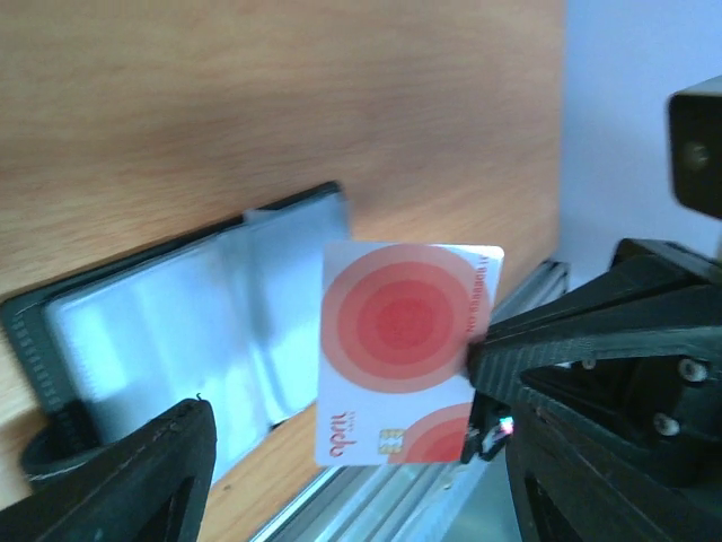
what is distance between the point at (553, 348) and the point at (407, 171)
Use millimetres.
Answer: About 186 mm
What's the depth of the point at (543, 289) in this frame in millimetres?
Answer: About 598 mm
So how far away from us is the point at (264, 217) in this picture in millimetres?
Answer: About 192 mm
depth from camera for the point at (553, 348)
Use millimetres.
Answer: About 133 mm
